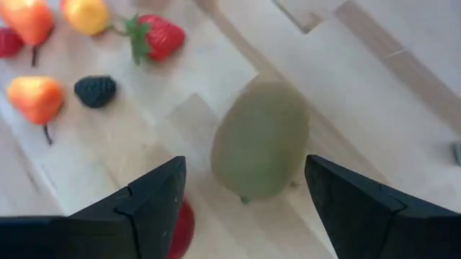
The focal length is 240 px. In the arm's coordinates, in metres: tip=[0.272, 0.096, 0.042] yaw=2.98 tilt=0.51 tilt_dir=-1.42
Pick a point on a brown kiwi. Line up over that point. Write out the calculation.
Brown kiwi: pixel (261, 140)
Going straight down, the gripper lands at: (256, 164)
Gap right in the picture ≈ 0.004 m
Gap up in the picture ≈ 0.016 m
Picture right, in the arm's axes = (cos(yaw), sin(yaw)) = (cos(2.98), sin(2.98)) = (-0.987, 0.161)
Picture up, in the arm's axes = (-sin(yaw), cos(yaw)) = (-0.161, -0.987)
Move = gap right · picture right + gap up · picture up = 0.004 · (-0.987, 0.161) + 0.016 · (-0.161, -0.987) = (-0.007, -0.015) m
Goal = tip + move = (0.272, 0.096) + (-0.007, -0.015) = (0.265, 0.081) m
Length of the move = √((-0.007)² + (-0.015)²) = 0.017 m
Lined up already (within 0.02 m)? 0.017 < 0.02, so yes
